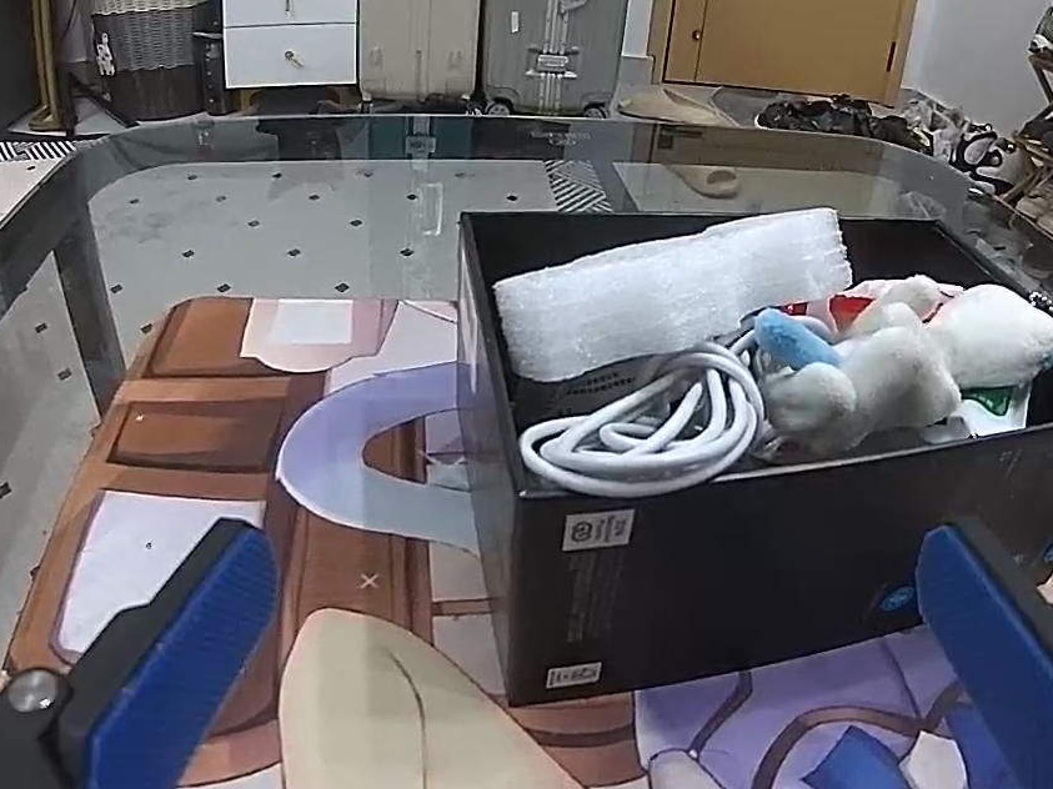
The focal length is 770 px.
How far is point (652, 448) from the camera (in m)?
0.14
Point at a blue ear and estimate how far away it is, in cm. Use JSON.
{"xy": [798, 341], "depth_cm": 17.4}
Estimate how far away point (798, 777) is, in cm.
15.4
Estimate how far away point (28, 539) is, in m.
0.19
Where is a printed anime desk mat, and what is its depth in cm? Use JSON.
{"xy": [306, 471], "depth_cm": 22.5}
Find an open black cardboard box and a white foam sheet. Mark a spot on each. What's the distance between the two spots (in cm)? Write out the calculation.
Open black cardboard box: pixel (806, 533), depth ~ 15.3 cm
White foam sheet: pixel (668, 296), depth ~ 17.1 cm
Difference across the image ~ 5.8 cm
Depth difference = 17.1 - 15.3 = 1.8 cm
Distance = sqrt(difference across the image**2 + depth difference**2) = sqrt(5.8**2 + 1.8**2) = 6.1 cm
